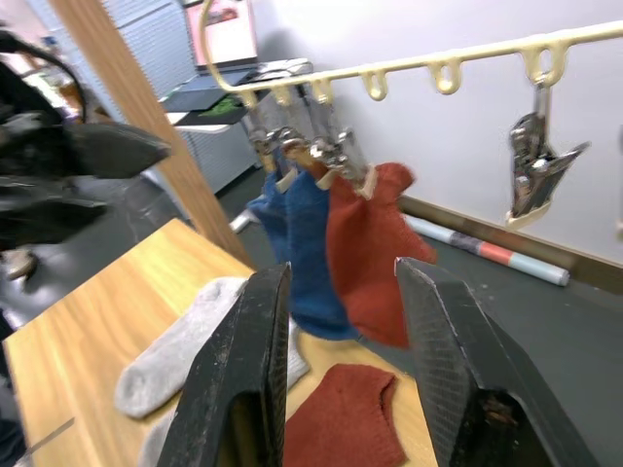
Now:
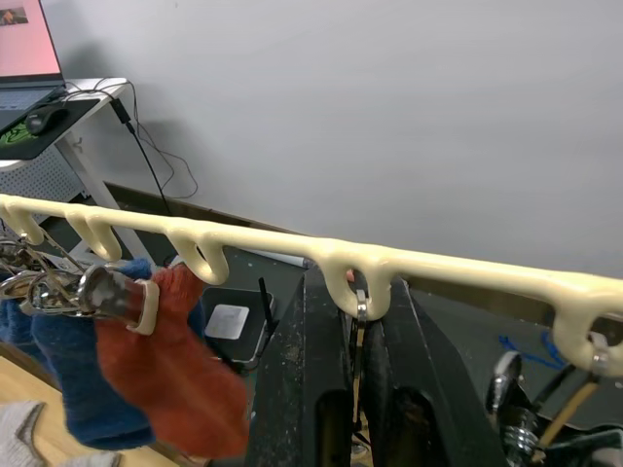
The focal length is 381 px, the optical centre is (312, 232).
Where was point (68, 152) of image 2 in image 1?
hidden
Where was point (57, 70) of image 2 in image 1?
[254, 54]
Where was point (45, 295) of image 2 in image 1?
[322, 140]
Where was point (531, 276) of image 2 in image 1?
moved
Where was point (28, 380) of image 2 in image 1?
[240, 269]
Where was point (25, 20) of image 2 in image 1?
[236, 16]
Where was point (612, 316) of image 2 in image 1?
on the gripper
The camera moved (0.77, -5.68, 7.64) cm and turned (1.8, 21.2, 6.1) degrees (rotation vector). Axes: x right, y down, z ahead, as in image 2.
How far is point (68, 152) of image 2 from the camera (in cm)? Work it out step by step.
Same point in image 1: hidden, so can't triangulate
Depth ≈ 95.1 cm
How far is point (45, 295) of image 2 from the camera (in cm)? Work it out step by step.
Same point in image 1: (322, 140)
Lens distortion: small
Corrected for the turn = (322, 140) rotated by (-1.8, -21.2, -6.1) degrees = (166, 154)
Disparity in y = 154 − 295 = -141 px
Pixels from centre = 154 − 232 = -78 px
Depth = (focal length × move down − pixels from centre × move ahead) ÷ disparity = (381 × (-5.68) − (-78) × 7.64) ÷ (-141) = (-2164.08 − (-595.92)) ÷ (-141) = -1568.16 ÷ (-141) = 11.1 cm
